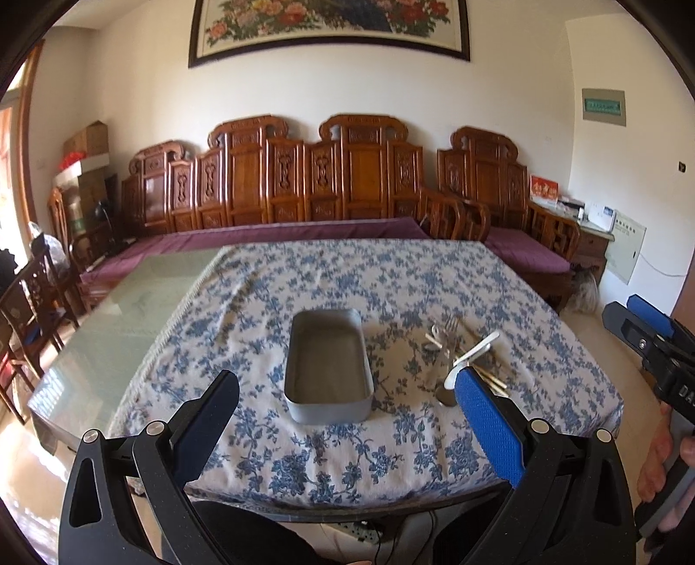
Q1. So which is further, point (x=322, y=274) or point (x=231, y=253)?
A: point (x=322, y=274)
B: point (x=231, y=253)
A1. B

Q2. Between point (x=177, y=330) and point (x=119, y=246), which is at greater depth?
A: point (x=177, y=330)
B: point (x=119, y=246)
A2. B

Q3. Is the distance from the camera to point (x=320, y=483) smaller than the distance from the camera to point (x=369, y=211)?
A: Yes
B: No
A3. A

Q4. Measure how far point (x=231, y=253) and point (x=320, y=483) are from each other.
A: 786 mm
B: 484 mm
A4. A

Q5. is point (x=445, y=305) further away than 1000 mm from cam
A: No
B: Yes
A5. A

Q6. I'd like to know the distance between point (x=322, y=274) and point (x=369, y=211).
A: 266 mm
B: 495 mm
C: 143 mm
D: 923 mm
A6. D

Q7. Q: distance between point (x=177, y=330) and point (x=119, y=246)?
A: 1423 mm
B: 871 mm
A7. A

